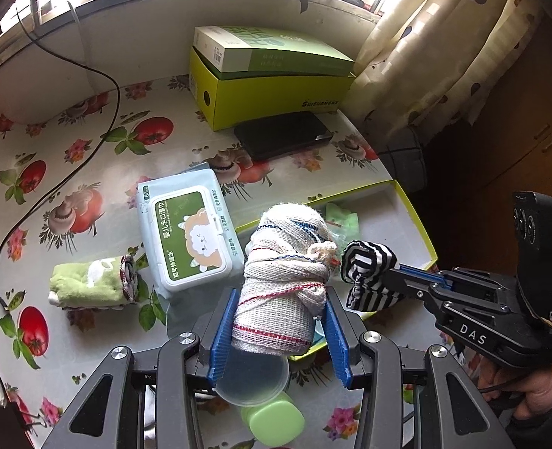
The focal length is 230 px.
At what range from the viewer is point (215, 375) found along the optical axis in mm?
68

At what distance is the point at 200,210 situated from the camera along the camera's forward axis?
212 mm

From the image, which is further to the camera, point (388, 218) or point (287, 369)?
point (388, 218)

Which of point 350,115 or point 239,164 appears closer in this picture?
point 239,164

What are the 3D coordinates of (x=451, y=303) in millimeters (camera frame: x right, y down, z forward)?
(116, 51, 115)

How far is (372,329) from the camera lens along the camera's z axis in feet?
0.893

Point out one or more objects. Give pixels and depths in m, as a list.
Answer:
- rolled white cloth (282,279): 0.102 m

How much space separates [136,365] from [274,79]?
0.360 metres

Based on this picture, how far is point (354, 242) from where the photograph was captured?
0.691 feet

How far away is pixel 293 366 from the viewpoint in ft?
0.761

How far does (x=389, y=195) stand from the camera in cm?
37.0

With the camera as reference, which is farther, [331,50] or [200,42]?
[331,50]

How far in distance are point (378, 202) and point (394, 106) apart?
0.275 meters

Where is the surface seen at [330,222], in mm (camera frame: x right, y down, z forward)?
(66, -3, 279)

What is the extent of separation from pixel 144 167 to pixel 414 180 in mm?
792

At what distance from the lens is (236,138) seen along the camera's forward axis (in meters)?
0.348

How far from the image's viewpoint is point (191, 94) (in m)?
0.372

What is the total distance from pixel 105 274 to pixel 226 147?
244 millimetres
